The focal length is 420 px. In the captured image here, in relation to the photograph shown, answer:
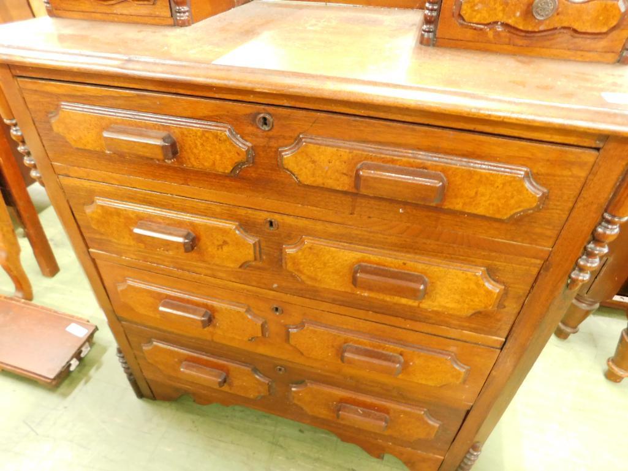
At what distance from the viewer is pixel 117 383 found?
4.75ft

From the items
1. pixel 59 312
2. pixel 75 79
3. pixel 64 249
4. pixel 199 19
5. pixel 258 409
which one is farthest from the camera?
pixel 64 249

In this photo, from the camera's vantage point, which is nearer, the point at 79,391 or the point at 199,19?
the point at 199,19

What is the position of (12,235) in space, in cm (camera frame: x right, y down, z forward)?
(-115, 0, 159)

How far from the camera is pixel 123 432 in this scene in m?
1.31

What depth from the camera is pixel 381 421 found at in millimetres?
1017

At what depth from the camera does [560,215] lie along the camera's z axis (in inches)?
24.4

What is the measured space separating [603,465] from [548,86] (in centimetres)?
124

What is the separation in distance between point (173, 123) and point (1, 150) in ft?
4.02

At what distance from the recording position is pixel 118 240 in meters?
0.92

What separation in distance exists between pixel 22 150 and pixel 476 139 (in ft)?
2.83

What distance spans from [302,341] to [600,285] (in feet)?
3.69

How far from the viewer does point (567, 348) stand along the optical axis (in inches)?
62.6

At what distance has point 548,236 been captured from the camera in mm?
644

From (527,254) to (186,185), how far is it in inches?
23.9

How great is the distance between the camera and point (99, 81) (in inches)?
27.4

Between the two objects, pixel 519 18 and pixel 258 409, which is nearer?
pixel 519 18

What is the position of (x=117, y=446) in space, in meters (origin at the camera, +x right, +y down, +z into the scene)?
(-0.60, 0.65, 1.27)

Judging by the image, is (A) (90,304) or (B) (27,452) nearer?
(B) (27,452)

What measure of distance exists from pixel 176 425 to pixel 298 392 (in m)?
0.51

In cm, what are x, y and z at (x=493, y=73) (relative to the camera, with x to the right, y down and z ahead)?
(27, -24, 62)

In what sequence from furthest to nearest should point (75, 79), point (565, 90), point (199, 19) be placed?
point (199, 19) > point (75, 79) > point (565, 90)

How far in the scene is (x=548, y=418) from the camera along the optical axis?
137 centimetres
